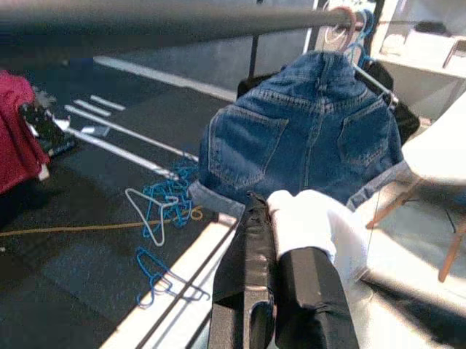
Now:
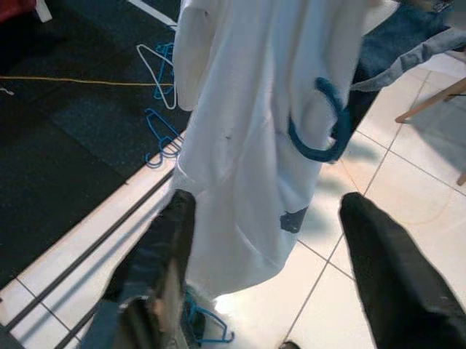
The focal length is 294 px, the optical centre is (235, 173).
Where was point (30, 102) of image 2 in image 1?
[21, 256]
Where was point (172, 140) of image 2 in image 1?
[163, 276]
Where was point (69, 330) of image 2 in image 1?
out of view
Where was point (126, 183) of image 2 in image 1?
[117, 330]
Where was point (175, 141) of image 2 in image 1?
[166, 276]
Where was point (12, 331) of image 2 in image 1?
out of view
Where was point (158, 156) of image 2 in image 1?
[149, 295]
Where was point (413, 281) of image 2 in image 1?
on the gripper
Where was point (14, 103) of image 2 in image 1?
[4, 259]
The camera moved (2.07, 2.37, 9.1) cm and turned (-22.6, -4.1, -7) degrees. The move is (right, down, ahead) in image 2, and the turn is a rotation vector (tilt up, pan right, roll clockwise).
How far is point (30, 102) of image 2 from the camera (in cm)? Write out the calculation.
Match in image 1: (21, 256)
Lens distortion: small
Without the rotation = (21, 256) rotated by (22.6, 4.1, 7) degrees = (53, 113)
Shift in x = 53 − 30 = 23 px
Pixels from centre = 53 − 235 = -182 px
Depth = (focal length × move right − pixels from centre × move ahead) ÷ shift = (294 × 2.07 − (-182) × 9.1) ÷ 23 = (608.58 − (-1656.2)) ÷ 23 = 2264.78 ÷ 23 = 98.5 cm
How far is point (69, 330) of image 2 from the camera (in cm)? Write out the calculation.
Match in image 1: out of view, so can't triangulate
Estimated depth ≈ 70.5 cm
